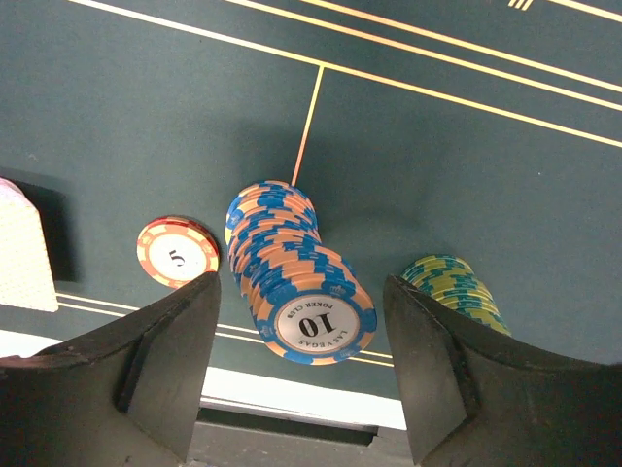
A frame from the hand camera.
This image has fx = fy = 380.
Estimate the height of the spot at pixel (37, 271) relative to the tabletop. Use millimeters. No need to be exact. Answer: 19
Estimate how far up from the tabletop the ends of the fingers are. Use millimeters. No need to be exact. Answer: 40
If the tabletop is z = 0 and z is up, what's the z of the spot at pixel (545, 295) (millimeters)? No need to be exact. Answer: 0
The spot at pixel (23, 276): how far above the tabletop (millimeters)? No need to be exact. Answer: 19
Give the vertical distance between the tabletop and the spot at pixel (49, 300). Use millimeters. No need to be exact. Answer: 19
